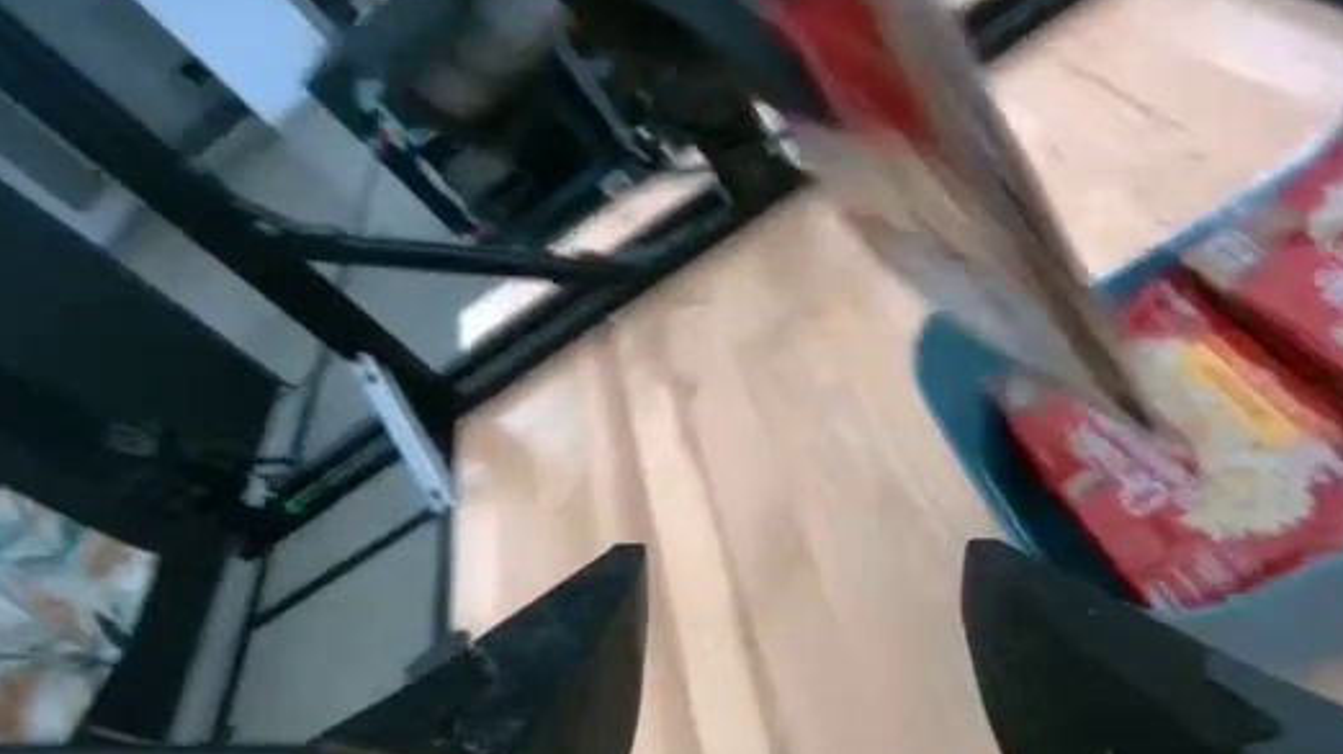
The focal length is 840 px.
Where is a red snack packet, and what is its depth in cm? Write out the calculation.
Location: (1218, 513)
Edge pixels: (1096, 539), (1297, 381)
Span in the image = sqrt((1297 - 1096)^2 + (539 - 381)^2) = 256 px
Actual span ≈ 9.5 cm
Depth = focal length * actual span / span in the image = 840 * 9.5 / 256 = 31.2 cm
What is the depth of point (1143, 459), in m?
0.326
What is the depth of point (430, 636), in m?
0.617
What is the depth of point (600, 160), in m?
2.854
